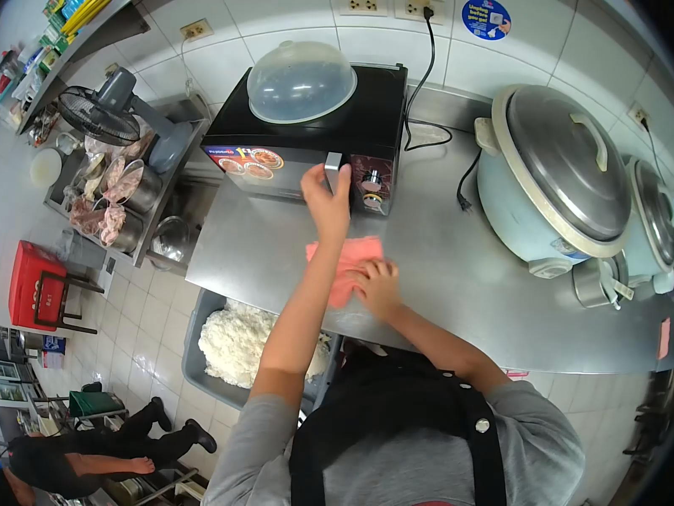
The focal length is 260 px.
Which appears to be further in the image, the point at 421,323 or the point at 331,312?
the point at 331,312

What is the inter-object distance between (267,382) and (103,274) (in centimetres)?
231.2

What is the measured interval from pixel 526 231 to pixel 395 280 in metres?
0.31

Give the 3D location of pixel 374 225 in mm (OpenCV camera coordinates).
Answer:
(94, -70, 654)

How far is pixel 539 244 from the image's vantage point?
0.43 metres

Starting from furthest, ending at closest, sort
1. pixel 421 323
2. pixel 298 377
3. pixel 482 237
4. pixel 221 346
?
1. pixel 221 346
2. pixel 482 237
3. pixel 421 323
4. pixel 298 377

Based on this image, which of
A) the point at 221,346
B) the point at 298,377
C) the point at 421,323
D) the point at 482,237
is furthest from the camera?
the point at 221,346

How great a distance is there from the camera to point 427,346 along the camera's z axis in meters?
0.44

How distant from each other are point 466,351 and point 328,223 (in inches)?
12.87

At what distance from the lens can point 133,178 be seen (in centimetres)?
71.2

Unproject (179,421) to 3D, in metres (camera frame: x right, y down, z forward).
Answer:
(-1.004, 1.124, 1.198)

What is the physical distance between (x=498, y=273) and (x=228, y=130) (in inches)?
28.52

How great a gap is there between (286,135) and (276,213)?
0.796 ft

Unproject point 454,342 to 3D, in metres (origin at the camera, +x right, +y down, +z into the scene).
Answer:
(0.216, 0.162, 0.419)

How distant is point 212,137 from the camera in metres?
0.50

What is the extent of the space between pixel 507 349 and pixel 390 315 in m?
0.34

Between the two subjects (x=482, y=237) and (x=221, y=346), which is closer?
(x=482, y=237)

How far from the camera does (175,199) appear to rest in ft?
4.89

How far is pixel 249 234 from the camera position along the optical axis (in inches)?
27.07

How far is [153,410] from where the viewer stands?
1.15 meters

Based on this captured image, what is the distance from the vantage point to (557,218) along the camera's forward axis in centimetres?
33.1

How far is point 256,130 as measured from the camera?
1.676ft

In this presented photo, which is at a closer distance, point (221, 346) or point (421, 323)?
point (421, 323)
